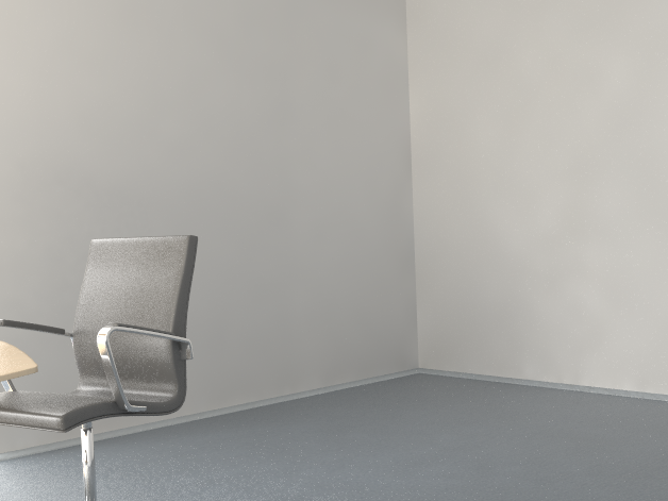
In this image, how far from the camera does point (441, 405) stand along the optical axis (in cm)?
538

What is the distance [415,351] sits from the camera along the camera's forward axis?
659cm

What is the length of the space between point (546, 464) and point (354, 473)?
822mm

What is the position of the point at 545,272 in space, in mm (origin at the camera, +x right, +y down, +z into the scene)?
(1302, 139, 5835)

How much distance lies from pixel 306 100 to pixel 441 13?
1.17m

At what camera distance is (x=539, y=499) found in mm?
3529

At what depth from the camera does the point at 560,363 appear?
5788 mm

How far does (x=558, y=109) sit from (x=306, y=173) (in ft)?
5.17

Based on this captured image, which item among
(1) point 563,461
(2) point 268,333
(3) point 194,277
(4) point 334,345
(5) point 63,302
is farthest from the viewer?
(4) point 334,345

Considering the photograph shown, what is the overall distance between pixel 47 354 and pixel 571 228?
3.10 meters

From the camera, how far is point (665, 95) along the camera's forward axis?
5.23 meters

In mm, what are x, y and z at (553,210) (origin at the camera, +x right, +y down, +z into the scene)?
(1337, -245, 5772)

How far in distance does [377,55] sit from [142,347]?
3633 millimetres

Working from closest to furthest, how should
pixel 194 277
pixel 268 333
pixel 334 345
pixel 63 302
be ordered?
pixel 63 302 → pixel 194 277 → pixel 268 333 → pixel 334 345

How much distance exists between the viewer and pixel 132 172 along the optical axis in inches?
197

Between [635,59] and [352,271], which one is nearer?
[635,59]

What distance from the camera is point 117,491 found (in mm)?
3845

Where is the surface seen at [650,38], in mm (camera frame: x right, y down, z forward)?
(1751, -1171, 5279)

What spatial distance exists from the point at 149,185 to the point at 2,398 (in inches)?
87.6

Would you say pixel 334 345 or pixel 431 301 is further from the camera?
pixel 431 301

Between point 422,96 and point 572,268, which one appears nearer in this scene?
point 572,268

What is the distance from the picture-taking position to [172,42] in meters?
5.20

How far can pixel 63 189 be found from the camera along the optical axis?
4.73m
